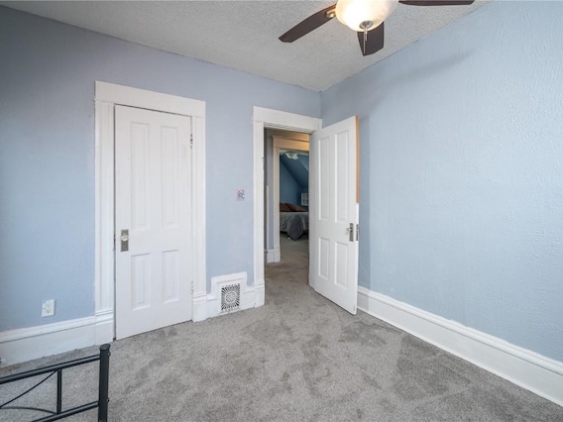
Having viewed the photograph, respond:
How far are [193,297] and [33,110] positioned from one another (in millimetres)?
1967

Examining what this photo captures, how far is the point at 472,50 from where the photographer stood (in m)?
1.92

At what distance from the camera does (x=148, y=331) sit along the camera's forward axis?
7.76 ft

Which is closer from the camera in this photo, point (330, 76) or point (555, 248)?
point (555, 248)

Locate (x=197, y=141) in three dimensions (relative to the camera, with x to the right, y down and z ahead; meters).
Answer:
(-0.81, -0.68, 2.56)

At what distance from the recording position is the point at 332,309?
280 centimetres

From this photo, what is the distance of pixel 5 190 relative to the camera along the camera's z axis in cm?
189

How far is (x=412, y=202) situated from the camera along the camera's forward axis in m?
2.34

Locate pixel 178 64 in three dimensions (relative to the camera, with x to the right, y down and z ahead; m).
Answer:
(-0.96, -1.37, 2.48)

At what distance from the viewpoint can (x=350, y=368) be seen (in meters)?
1.85

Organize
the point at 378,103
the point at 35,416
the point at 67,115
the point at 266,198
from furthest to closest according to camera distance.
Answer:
the point at 266,198, the point at 378,103, the point at 67,115, the point at 35,416

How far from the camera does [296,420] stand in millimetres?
1423

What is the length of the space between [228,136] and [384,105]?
5.17 ft

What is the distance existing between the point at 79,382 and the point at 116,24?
8.48 feet

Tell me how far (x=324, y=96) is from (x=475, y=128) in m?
1.82

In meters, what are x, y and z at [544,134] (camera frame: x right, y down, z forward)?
(1.60, -0.47, 1.60)

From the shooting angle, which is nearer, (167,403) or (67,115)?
(167,403)

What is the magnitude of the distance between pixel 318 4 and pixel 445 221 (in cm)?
186

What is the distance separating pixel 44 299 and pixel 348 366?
7.65 ft

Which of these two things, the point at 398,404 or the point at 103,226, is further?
the point at 103,226

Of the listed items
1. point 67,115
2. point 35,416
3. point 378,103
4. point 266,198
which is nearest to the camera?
point 35,416

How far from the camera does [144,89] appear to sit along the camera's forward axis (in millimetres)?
2323

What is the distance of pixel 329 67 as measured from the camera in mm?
2707
